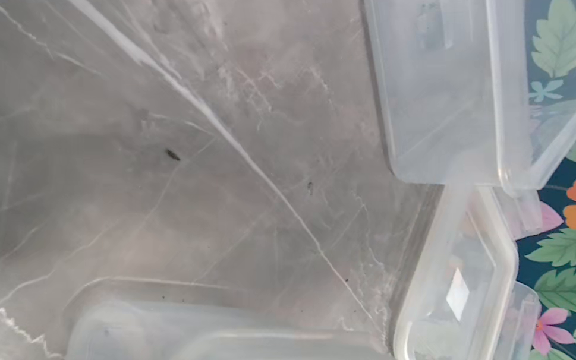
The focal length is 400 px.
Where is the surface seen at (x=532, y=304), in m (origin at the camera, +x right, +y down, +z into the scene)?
(0.239, 0.125, 0.506)

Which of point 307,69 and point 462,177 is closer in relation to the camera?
point 307,69

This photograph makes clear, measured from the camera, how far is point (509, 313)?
18.46 inches

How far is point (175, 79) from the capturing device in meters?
0.165

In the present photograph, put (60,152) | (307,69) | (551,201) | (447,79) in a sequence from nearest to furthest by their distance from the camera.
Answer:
(60,152) → (307,69) → (447,79) → (551,201)

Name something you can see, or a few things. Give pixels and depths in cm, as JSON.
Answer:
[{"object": "larger lid", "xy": [460, 308], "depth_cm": 39.4}]

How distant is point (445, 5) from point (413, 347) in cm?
21.7

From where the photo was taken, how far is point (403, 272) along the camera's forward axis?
0.323 meters

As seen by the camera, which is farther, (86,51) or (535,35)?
(535,35)

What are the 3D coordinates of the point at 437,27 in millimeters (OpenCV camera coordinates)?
(72, -74, 251)

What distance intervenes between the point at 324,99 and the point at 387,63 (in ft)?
0.178

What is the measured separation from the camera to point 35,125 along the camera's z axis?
0.119 meters

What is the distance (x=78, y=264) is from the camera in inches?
5.15

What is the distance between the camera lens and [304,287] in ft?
0.770

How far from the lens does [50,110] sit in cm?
12.3

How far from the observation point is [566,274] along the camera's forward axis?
56.9 centimetres

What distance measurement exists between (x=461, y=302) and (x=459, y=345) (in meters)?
0.035

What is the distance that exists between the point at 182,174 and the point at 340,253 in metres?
0.128
